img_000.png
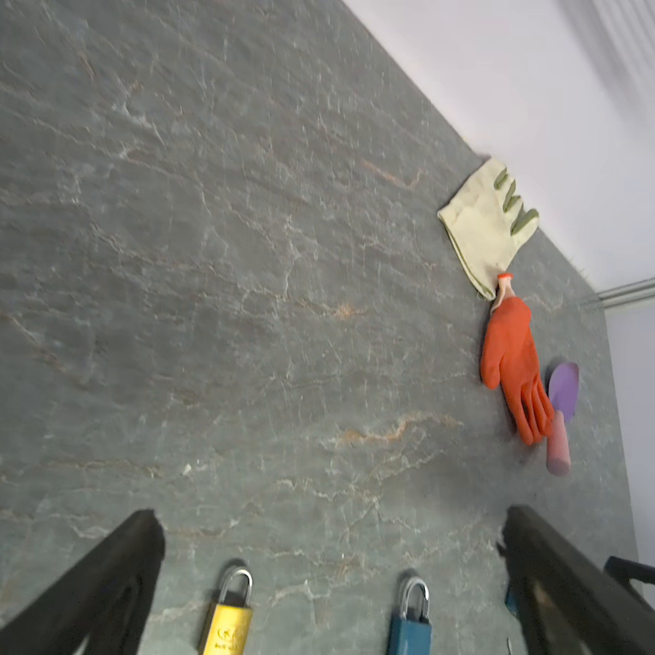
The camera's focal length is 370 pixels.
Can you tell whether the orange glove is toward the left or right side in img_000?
Right
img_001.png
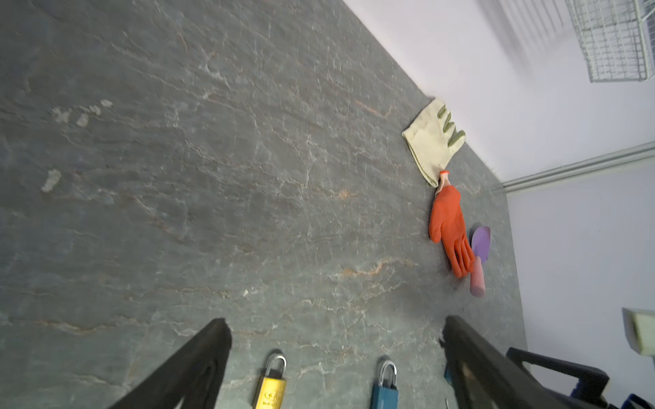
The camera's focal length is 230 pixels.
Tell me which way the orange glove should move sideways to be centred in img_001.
Left
